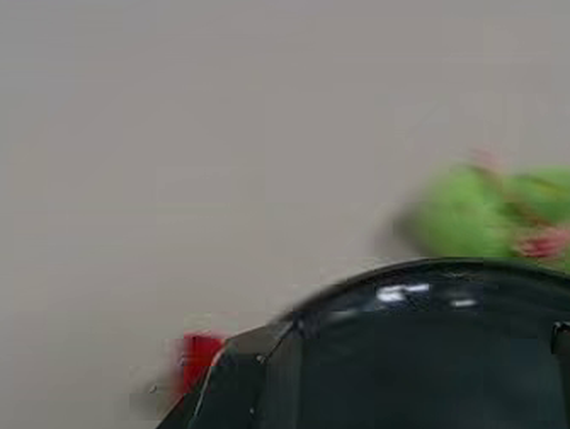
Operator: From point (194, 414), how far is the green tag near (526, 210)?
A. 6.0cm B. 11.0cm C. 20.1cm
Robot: C
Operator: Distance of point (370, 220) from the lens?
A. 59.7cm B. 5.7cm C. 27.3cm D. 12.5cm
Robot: C
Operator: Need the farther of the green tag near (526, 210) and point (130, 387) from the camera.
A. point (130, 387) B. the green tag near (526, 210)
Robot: B
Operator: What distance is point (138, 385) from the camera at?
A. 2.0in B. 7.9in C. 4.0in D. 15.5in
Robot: B
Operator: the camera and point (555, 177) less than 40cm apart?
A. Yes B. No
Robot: A
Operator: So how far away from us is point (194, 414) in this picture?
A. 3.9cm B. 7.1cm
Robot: B
